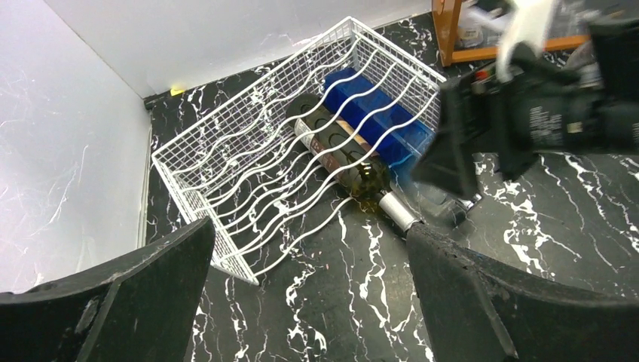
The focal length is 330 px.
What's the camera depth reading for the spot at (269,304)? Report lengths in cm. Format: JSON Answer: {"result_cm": 48.1}
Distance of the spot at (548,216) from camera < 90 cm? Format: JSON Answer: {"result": true}
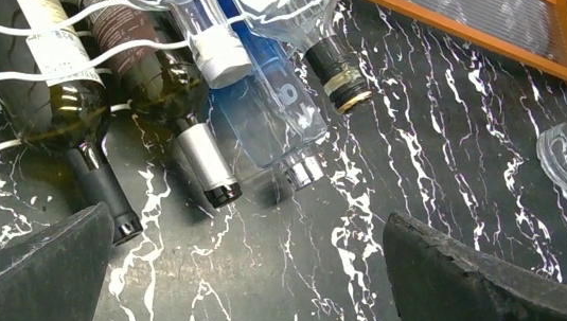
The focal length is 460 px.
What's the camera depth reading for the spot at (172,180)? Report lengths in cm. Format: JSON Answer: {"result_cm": 40.7}
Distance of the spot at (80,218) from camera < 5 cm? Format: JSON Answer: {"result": false}
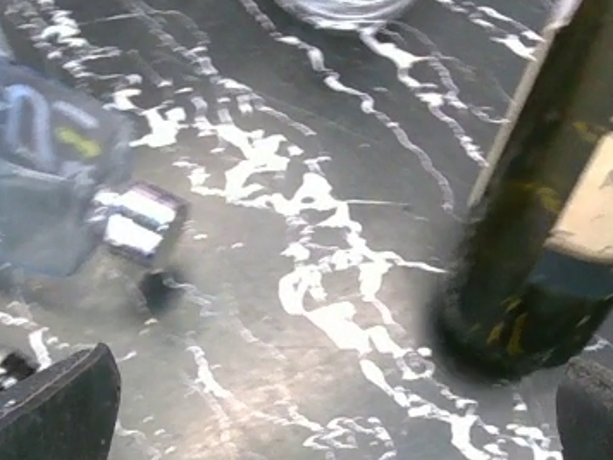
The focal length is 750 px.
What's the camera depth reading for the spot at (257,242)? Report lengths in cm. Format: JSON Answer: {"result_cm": 36.4}
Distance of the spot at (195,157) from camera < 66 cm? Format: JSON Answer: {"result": true}
